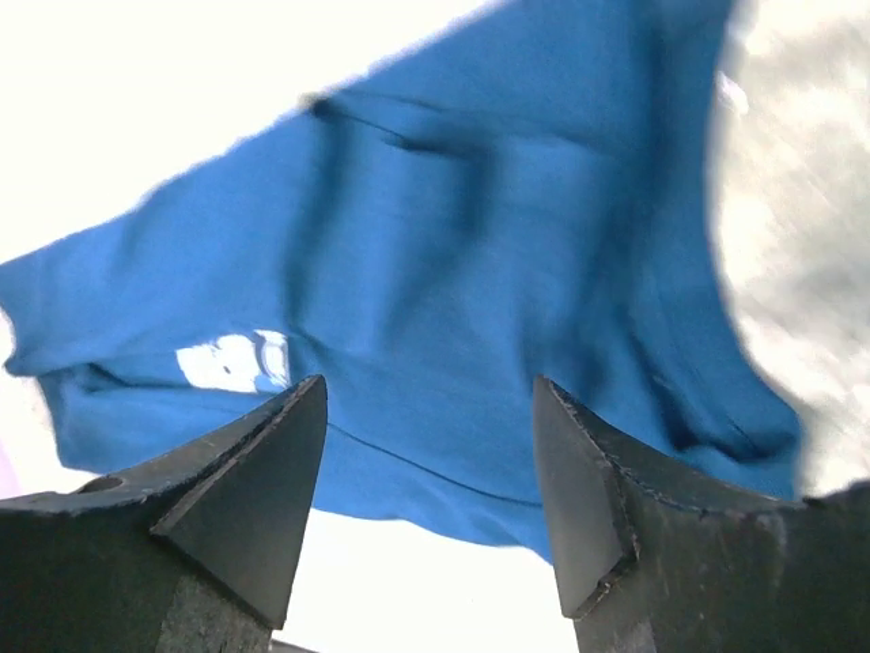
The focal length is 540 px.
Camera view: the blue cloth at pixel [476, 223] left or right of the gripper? right
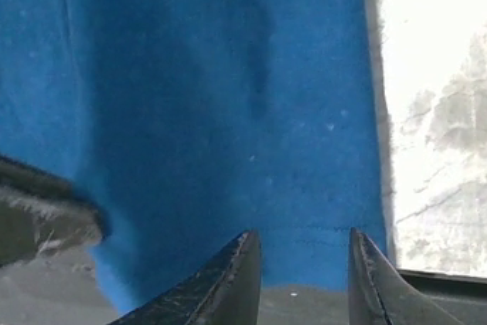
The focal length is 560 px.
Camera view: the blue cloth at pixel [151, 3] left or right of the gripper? left
